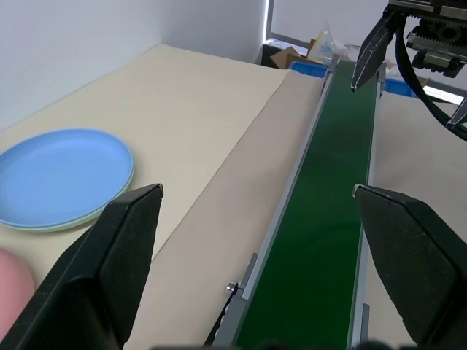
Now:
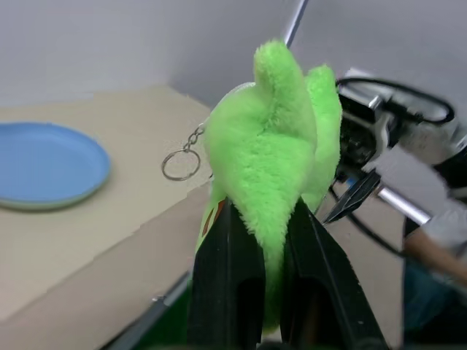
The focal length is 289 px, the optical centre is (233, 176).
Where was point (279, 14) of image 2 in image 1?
out of view
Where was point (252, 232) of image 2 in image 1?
moved
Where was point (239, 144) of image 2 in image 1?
moved
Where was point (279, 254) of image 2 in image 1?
moved
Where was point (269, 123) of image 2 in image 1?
out of view
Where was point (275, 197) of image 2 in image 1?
moved
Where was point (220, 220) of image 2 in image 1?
on the gripper
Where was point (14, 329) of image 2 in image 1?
out of view
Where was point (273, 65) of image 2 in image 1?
moved
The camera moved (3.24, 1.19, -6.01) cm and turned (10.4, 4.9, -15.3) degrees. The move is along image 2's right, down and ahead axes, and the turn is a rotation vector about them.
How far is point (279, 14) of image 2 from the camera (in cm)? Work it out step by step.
Same point in image 1: out of view, so can't triangulate
Estimated depth ~ 93.1 cm
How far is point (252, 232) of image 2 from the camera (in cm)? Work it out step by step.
Same point in image 1: it moved, so can't triangulate
Estimated depth ~ 6.6 cm
